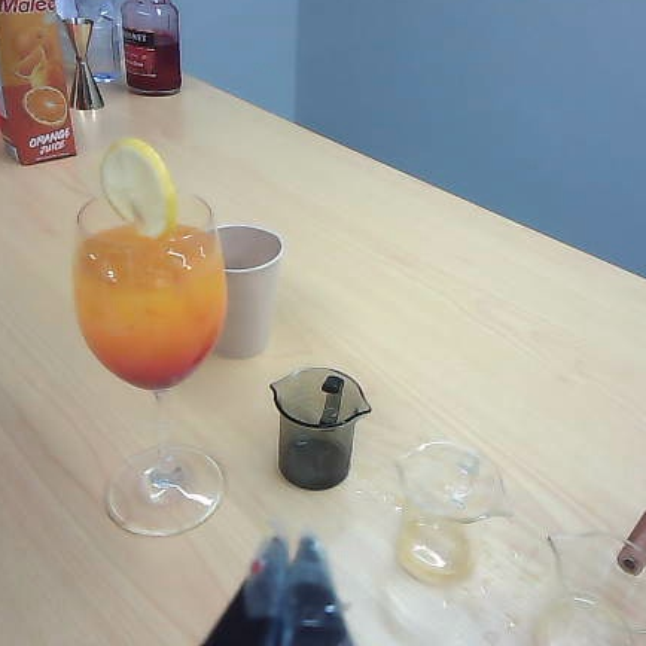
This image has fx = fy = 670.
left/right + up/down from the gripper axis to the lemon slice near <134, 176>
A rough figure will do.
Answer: 4in to the left, then 2in down.
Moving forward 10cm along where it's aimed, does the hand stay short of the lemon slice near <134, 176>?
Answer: Yes.
